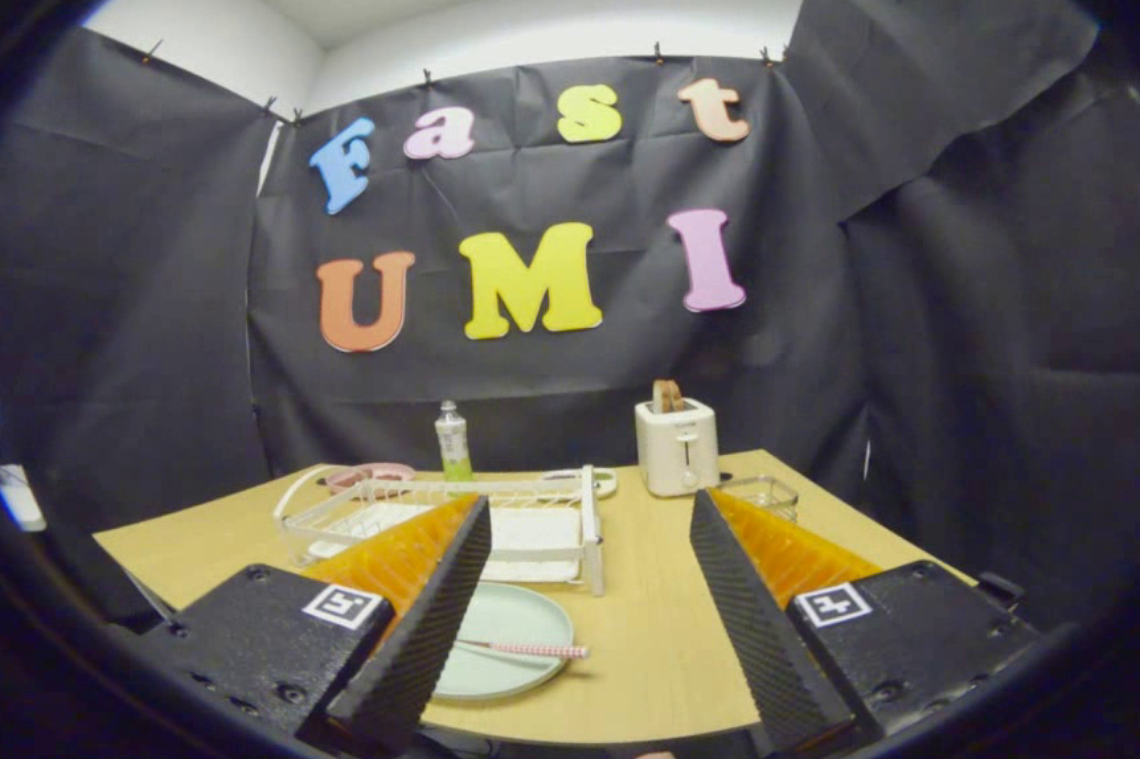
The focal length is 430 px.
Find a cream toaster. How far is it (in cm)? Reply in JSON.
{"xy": [676, 446], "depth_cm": 67.4}
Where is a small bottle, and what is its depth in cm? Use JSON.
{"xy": [454, 442], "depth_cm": 75.0}
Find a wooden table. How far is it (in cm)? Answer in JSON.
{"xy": [650, 624], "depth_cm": 28.6}
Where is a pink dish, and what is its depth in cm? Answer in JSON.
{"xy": [377, 471], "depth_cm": 82.3}
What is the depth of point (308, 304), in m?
1.00
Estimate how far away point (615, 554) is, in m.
0.46
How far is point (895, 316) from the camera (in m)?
0.83
